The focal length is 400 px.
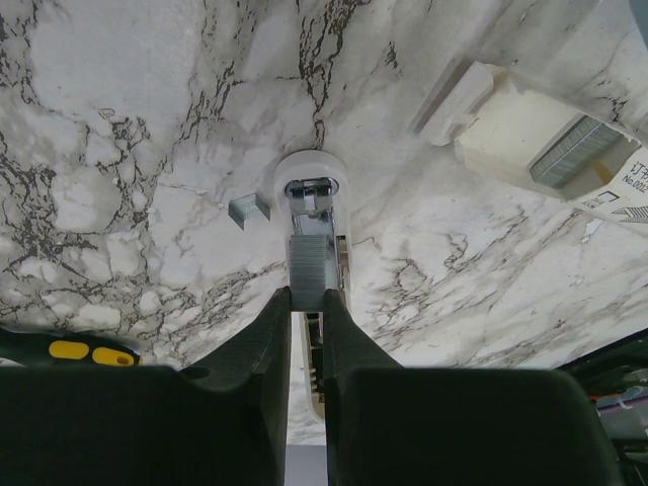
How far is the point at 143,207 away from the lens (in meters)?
0.155

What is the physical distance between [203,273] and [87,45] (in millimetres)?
110

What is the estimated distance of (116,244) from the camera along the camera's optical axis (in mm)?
171

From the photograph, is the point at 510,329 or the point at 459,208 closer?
the point at 459,208

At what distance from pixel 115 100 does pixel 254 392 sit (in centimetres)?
10.0

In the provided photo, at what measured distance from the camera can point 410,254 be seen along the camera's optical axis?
19.4 centimetres

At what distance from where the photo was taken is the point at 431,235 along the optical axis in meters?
0.183

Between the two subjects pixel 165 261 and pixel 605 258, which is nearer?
pixel 165 261

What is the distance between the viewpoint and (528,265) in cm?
21.1

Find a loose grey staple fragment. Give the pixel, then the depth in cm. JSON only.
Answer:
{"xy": [246, 209], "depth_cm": 15.9}

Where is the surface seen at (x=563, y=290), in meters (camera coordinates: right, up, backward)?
(0.141, -0.025, -0.234)

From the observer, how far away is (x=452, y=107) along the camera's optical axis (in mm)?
122

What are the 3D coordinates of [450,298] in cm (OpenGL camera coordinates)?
(7.2, -2.9, -23.2)

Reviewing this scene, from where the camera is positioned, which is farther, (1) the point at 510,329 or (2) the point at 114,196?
(1) the point at 510,329

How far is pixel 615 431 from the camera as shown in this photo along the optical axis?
0.603m

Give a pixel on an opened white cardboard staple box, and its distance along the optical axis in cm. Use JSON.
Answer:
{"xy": [505, 128], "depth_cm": 13.7}

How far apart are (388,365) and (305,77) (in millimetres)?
85

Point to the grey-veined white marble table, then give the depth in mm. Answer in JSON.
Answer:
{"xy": [122, 122], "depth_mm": 124}

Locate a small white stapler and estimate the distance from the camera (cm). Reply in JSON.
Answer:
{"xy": [311, 162], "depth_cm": 13.5}

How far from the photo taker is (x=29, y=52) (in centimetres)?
10.6

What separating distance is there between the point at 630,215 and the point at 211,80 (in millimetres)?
156
